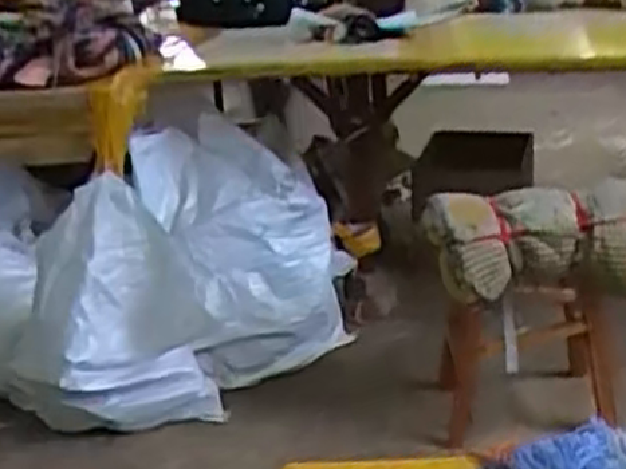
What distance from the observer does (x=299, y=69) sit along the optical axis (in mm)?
2053

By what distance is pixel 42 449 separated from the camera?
6.645 ft

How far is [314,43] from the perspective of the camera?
81.14 inches

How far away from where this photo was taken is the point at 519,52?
2.412 metres

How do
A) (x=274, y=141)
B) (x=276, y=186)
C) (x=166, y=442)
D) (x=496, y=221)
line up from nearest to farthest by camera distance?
(x=496, y=221) → (x=166, y=442) → (x=276, y=186) → (x=274, y=141)

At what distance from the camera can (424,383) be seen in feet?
6.478

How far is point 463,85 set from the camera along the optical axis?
9.340 ft

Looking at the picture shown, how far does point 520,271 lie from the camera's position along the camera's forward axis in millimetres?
1790

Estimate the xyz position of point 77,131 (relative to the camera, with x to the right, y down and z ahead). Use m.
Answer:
(-0.468, -0.204, 2.013)

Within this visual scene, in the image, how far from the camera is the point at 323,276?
215.4 cm

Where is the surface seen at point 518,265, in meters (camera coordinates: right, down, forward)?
(0.370, 0.057, 1.781)

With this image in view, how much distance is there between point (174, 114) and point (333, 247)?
46.8 cm

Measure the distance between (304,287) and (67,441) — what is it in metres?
0.576

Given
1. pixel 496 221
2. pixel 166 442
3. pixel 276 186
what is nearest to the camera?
pixel 496 221

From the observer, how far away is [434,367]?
6.443 ft

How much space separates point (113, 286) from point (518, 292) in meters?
0.740

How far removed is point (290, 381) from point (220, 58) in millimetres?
697

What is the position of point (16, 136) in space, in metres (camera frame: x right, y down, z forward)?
(-0.581, -0.193, 1.997)

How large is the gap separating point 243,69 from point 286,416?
2.269 feet

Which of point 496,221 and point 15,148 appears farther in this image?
point 15,148

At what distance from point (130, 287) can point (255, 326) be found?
14.34 inches

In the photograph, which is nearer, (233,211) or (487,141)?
(233,211)

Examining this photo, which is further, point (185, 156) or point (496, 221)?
point (185, 156)
